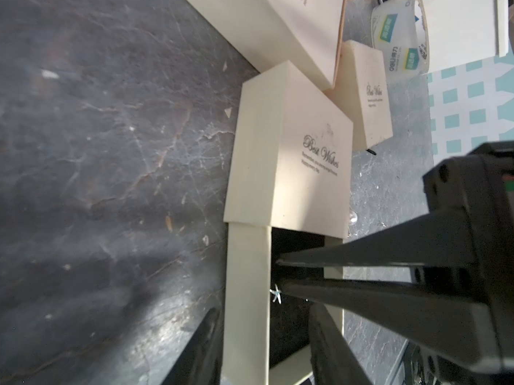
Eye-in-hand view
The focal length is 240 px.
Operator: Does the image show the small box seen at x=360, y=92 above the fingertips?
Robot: Yes.
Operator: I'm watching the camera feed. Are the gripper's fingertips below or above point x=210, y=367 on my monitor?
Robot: Above.
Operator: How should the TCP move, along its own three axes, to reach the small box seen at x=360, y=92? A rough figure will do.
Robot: Right: 7 cm; up: 6 cm; forward: 14 cm.
